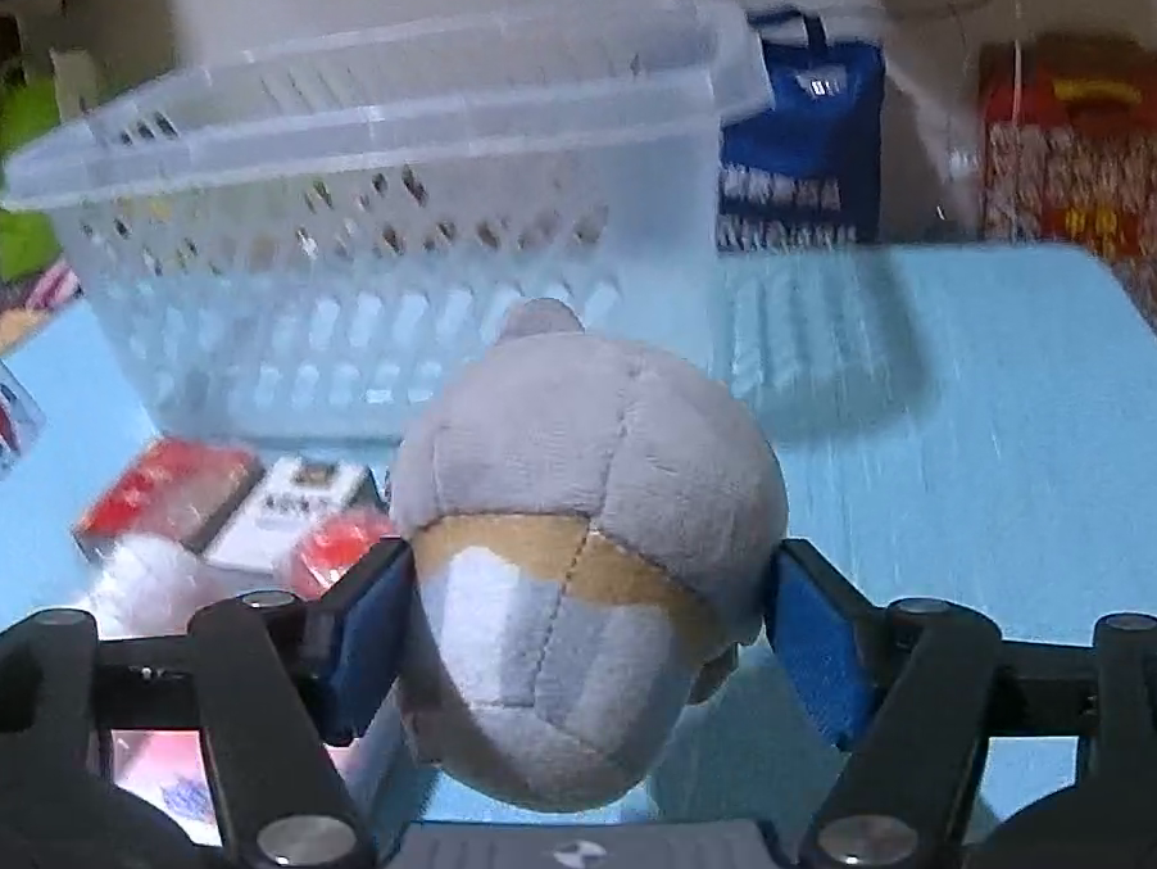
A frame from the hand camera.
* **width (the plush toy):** 5cm
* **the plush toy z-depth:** 12cm
